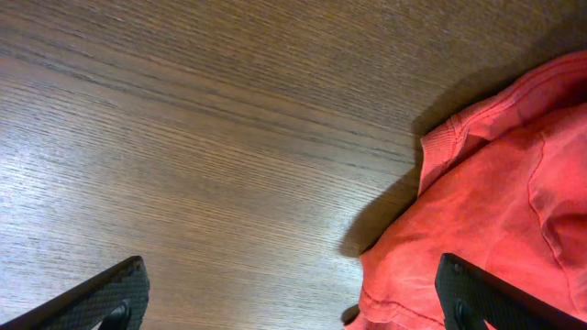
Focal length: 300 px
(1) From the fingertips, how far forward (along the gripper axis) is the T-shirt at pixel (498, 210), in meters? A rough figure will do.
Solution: 0.08 meters.
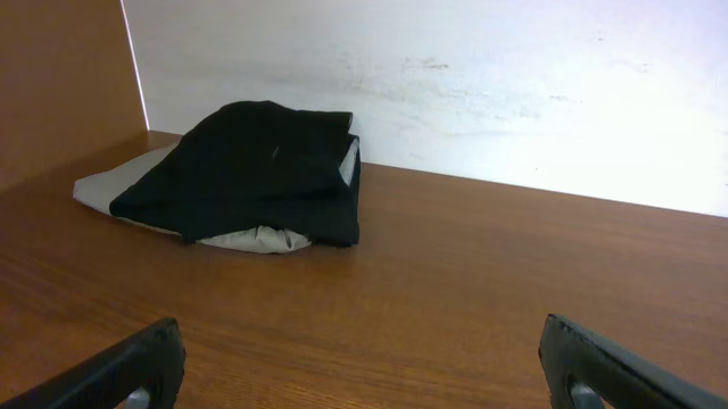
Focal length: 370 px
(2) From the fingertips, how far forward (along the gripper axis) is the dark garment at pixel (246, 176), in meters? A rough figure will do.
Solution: 0.35 meters.
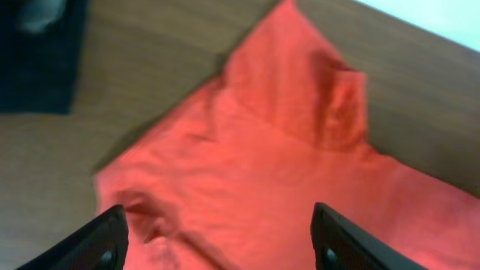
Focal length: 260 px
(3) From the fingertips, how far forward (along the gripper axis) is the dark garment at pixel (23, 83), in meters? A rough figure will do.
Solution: 0.16 meters.
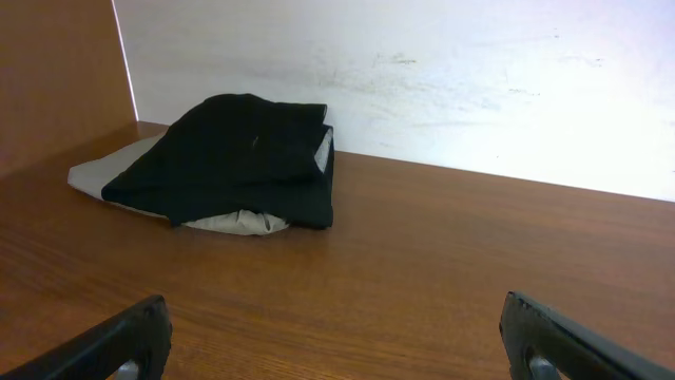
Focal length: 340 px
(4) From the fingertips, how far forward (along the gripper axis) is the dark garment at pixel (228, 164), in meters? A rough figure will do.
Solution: 0.35 meters.
